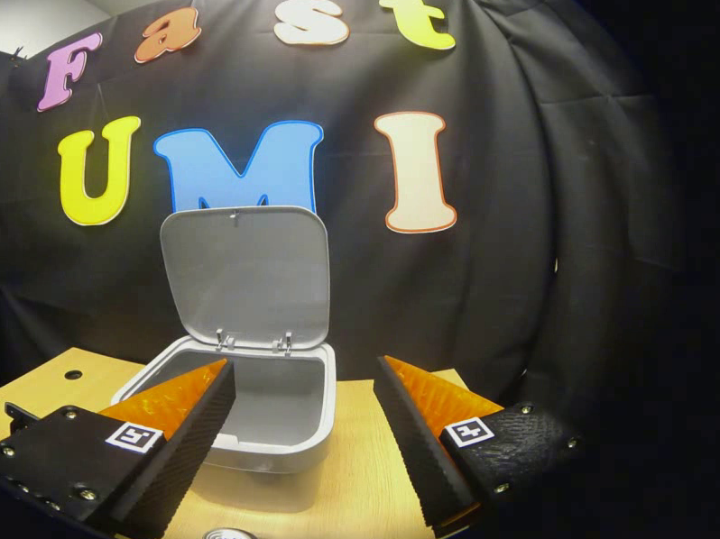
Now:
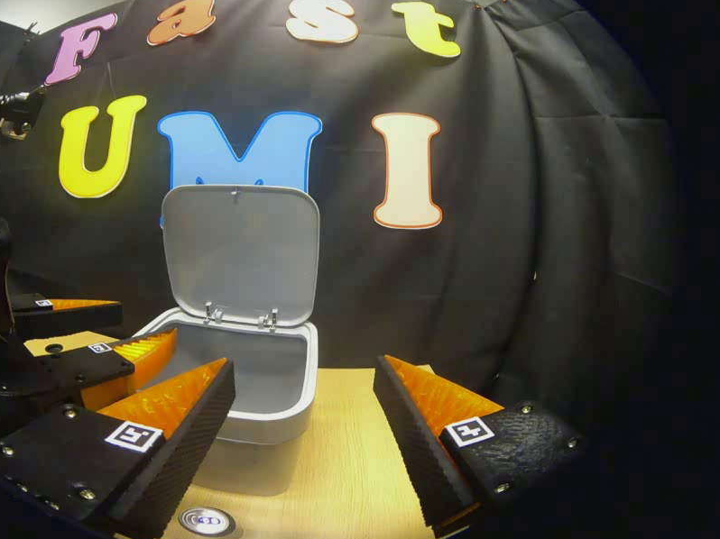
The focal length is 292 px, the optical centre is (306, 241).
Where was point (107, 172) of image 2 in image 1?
[109, 198]
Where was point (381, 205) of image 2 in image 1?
[392, 210]
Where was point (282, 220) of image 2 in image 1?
[287, 239]
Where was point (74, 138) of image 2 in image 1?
[72, 164]
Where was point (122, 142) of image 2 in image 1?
[120, 166]
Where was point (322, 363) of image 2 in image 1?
[341, 380]
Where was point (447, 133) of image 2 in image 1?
[452, 129]
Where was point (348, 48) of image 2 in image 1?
[341, 49]
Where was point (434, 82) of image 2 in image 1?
[433, 77]
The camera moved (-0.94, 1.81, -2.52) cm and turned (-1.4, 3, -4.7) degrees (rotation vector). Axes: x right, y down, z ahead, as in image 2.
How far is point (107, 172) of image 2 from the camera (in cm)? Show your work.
Match in image 1: (109, 198)
Lens distortion: too large to triangulate
Depth ≈ 66.4 cm
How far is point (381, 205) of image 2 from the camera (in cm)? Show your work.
Match in image 1: (392, 210)
Lens distortion: small
Corrected for the turn = (392, 210) rotated by (1.4, -3, 4.7) degrees = (378, 210)
Shift in y = 210 − 205 = 5 px, too small to triangulate
Depth ≈ 71.1 cm
